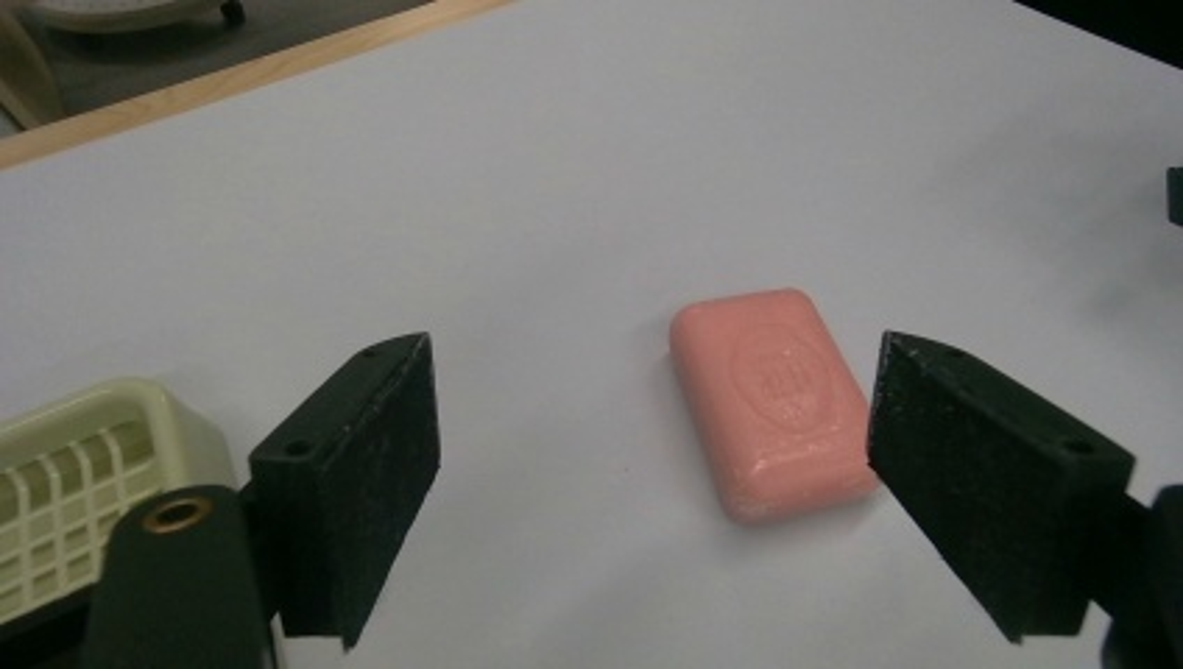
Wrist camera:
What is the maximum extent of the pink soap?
2.9 in

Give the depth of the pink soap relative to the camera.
7.7 in

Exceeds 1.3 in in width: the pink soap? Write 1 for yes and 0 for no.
1

